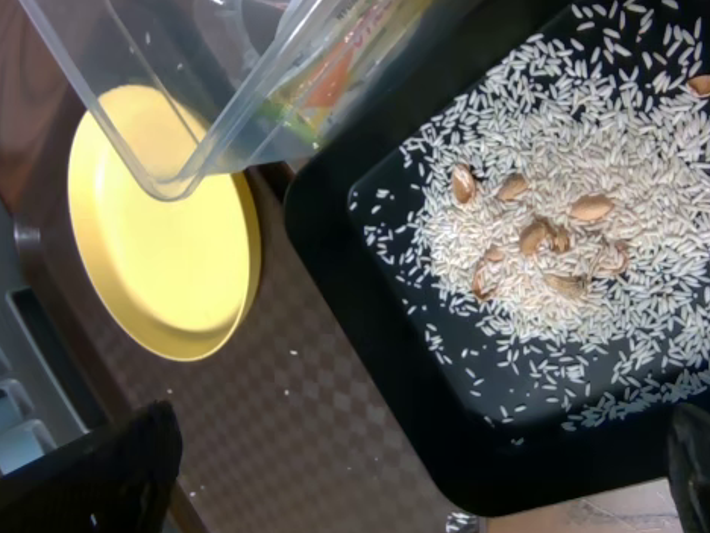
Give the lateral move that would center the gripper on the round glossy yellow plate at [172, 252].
It's 18 cm to the left.
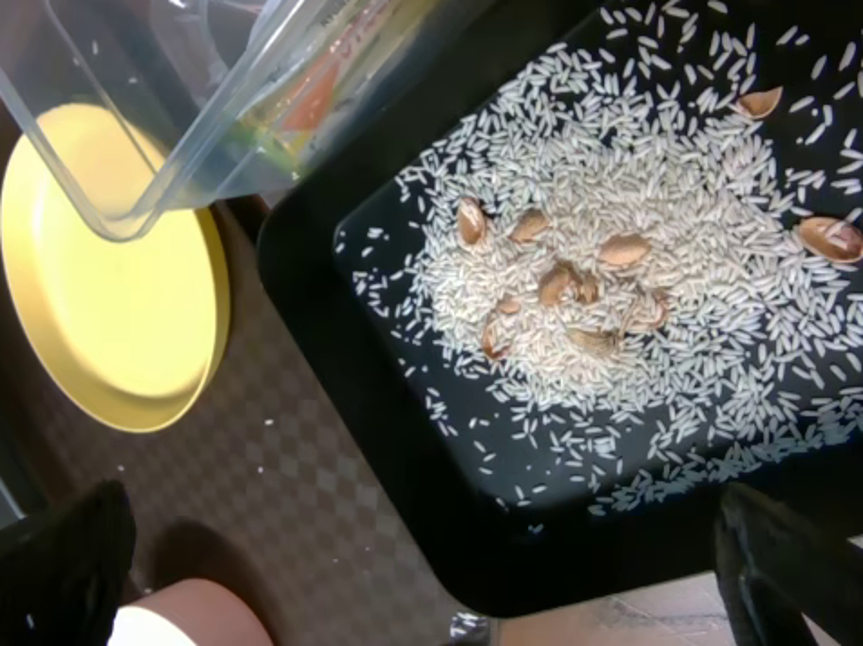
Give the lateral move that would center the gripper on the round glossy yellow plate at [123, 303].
It's 18 cm to the left.
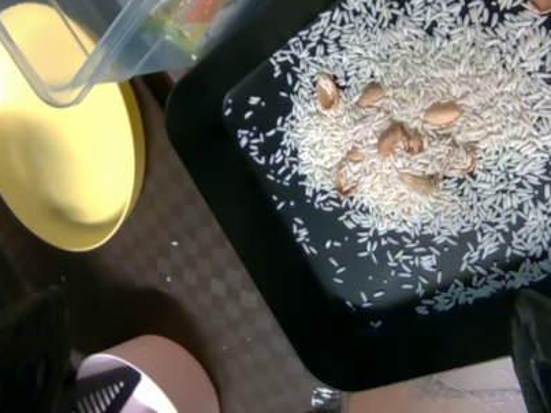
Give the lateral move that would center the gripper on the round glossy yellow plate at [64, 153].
It's 18 cm to the left.
